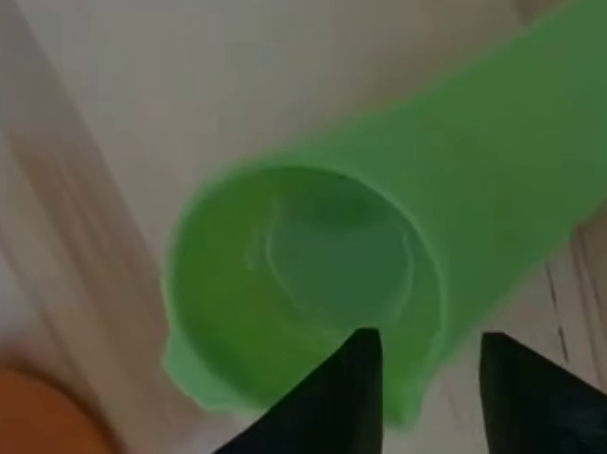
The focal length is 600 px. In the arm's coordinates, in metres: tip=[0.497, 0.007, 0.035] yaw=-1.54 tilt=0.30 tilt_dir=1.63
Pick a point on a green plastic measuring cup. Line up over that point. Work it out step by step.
Green plastic measuring cup: pixel (381, 227)
Where the gripper would land: (445, 361)
Gap right in the image ≈ -0.022 m
Gap up in the image ≈ 0.016 m
Image right, in the arm's axes = (cos(yaw), sin(yaw)) = (cos(-1.54), sin(-1.54)) = (0.031, -1.000)
Image up, in the arm's axes = (-sin(yaw), cos(yaw)) = (1.000, 0.031)
Move = gap right × image right + gap up × image up = -0.022 × (0.031, -1.000) + 0.016 × (1.000, 0.031) = (0.015, 0.022) m
Target = tip + move = (0.497, 0.007) + (0.015, 0.022) = (0.512, 0.029) m
Length of the move = √(0.015² + 0.022²) = 0.027 m
Lined up before the move (within 0.02 m)? 0.027 ≥ 0.02, so no
